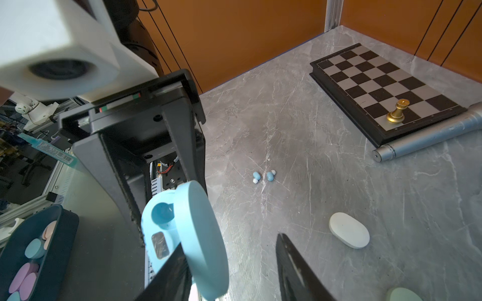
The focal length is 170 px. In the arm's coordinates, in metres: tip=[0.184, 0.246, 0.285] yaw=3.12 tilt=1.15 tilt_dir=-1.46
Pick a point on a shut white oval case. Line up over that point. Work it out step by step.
Shut white oval case: pixel (349, 229)
Spot straight below the gripper: (276, 272)
Error right in the image ≈ 0.132 m
Error up in the image ≈ 0.051 m
Image right, in the arm's axes = (cos(yaw), sin(yaw)) = (cos(3.12), sin(3.12)) = (-1.000, 0.022)
Image up, in the arm's axes = (-sin(yaw), cos(yaw)) = (-0.022, -1.000)
Move = error right * image right + error up * image up = 0.132 * (-1.000, 0.022) + 0.051 * (-0.022, -1.000) = (-0.133, -0.048) m
Target = tip + move = (0.184, 0.246) + (-0.133, -0.048) = (0.051, 0.198) m
Length of the move = sqrt((-0.133)^2 + (-0.048)^2) = 0.141 m
Lined up already (within 0.02 m)? 0.141 >= 0.02, so no
